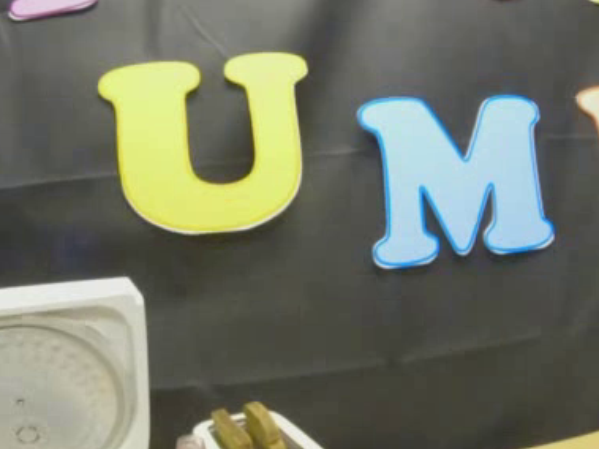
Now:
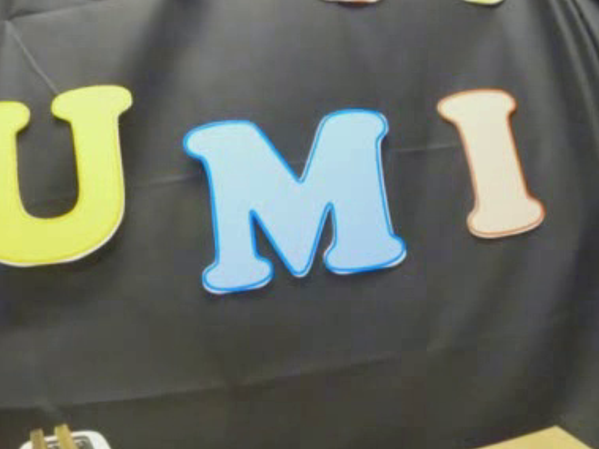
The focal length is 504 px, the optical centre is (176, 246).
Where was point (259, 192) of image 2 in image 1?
[429, 168]
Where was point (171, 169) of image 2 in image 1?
[341, 142]
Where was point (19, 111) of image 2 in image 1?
[189, 72]
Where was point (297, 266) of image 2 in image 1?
[461, 244]
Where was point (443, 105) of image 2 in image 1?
[581, 97]
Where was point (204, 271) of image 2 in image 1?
[374, 245]
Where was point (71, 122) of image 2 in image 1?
[246, 87]
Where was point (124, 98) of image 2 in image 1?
[299, 66]
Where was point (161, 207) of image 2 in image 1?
[330, 180]
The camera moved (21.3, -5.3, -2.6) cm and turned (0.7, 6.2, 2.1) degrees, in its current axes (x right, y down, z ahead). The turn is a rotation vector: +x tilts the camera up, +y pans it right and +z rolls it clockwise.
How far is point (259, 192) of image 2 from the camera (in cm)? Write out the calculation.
Same point in image 1: (429, 168)
Lens distortion: too large to triangulate
Estimated depth ≈ 89.7 cm
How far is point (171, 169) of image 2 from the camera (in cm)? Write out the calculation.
Same point in image 1: (341, 142)
Lens distortion: too large to triangulate
Estimated depth ≈ 90.4 cm
